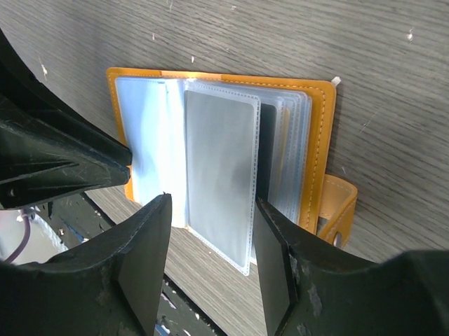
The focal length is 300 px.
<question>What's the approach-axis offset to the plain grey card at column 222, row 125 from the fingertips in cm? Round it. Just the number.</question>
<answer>3</answer>
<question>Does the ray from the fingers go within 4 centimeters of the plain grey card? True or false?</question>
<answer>True</answer>
